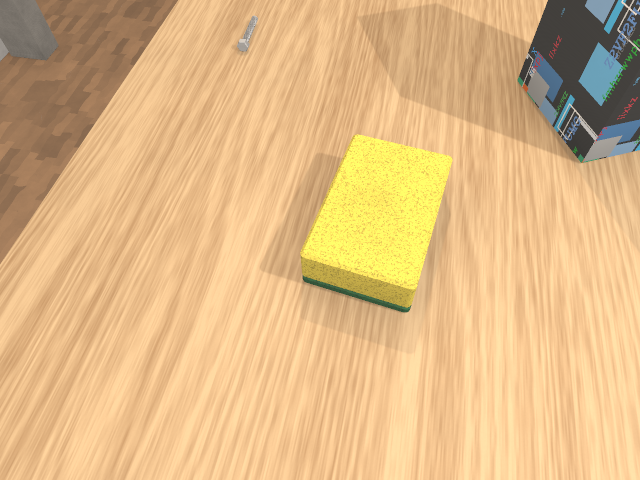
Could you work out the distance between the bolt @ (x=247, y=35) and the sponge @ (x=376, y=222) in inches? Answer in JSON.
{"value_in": 9.7}
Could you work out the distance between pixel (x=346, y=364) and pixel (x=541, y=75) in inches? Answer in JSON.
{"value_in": 10.5}
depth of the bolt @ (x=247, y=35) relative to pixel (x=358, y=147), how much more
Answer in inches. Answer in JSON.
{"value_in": 4.5}
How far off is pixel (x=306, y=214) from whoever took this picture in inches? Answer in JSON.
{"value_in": 12.8}
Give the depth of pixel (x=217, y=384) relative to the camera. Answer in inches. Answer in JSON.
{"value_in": 10.3}
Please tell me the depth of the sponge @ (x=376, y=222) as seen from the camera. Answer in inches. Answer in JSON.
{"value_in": 11.0}
